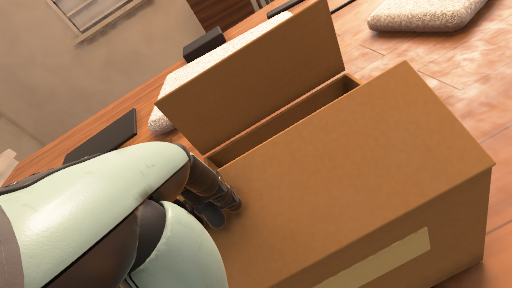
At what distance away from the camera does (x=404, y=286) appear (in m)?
0.273

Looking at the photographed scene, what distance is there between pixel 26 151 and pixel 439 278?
4.187 m

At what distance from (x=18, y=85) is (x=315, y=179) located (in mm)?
4038

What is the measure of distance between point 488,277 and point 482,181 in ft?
0.487

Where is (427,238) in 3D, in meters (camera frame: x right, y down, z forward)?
(0.141, 0.078, 0.227)

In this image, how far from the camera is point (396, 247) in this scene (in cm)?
22.2

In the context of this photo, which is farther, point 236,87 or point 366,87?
point 236,87

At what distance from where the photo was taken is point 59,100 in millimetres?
3305

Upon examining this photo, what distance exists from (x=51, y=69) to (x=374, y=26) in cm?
360.1

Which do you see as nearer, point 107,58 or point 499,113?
point 499,113

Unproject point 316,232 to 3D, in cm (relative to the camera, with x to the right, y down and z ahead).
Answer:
(4.5, 6.6, 20.4)

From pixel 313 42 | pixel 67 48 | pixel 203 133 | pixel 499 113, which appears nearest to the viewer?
pixel 313 42

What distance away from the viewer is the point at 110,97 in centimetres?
343.6

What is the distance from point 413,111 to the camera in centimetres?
20.9

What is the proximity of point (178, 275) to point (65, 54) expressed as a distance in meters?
3.786

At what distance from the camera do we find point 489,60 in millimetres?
467

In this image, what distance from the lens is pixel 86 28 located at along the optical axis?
293.4 cm

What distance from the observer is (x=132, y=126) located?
988 millimetres

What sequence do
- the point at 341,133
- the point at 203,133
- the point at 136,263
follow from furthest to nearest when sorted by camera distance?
the point at 203,133 → the point at 341,133 → the point at 136,263

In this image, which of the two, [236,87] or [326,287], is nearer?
[326,287]

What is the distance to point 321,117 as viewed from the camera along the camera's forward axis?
0.224 metres

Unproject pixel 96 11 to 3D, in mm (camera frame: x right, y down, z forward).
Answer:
(-1665, -1383, 2875)

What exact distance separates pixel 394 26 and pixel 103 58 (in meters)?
3.364
